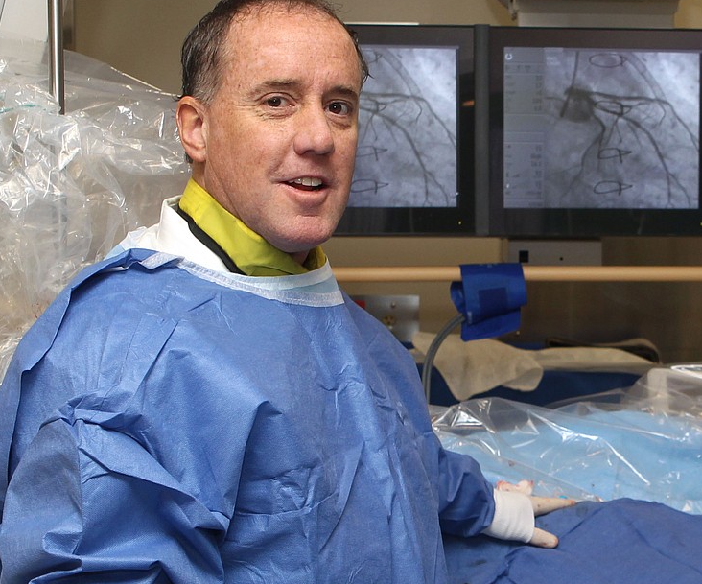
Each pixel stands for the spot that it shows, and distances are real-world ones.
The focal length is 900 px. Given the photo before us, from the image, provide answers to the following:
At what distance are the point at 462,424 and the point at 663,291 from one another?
121 centimetres

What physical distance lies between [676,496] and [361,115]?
1025 millimetres

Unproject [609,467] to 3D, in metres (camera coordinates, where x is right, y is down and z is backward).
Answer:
(0.42, 0.28, -1.45)

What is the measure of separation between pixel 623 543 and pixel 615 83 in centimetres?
123

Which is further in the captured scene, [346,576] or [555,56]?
[555,56]

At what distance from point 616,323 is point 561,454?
1141 millimetres

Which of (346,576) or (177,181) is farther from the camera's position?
(177,181)

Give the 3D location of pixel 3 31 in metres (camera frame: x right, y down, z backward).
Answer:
(-0.47, -0.35, -1.21)

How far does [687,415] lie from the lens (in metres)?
1.56

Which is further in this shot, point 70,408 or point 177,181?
point 177,181

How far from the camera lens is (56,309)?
794mm

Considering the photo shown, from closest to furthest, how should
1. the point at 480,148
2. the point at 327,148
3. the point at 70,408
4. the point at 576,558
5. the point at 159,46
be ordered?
1. the point at 70,408
2. the point at 327,148
3. the point at 576,558
4. the point at 480,148
5. the point at 159,46

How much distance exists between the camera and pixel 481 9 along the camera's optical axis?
2.49 m

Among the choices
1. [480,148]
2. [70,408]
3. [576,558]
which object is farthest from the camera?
[480,148]

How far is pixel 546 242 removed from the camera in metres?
2.01

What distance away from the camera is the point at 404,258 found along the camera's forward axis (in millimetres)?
2491

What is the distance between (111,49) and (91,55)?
6cm

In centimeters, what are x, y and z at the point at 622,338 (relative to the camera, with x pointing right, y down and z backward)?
(77, 13, -254)

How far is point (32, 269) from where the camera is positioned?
42.3 inches

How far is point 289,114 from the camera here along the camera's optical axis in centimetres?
88

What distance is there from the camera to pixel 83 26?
94.0 inches

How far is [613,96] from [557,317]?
73 centimetres

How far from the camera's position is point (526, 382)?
1927mm
